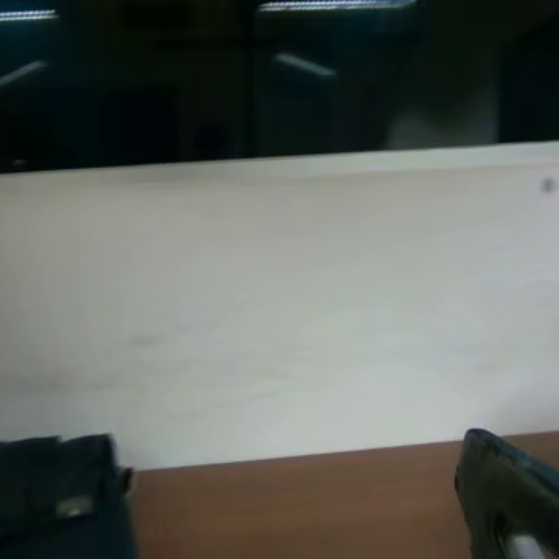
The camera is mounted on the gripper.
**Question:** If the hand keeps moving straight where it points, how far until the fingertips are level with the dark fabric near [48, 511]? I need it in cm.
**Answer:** About 22.4 cm.

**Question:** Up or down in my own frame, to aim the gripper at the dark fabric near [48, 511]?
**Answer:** It's down.

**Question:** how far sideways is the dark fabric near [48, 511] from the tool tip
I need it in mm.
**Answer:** Maybe 143 mm left.

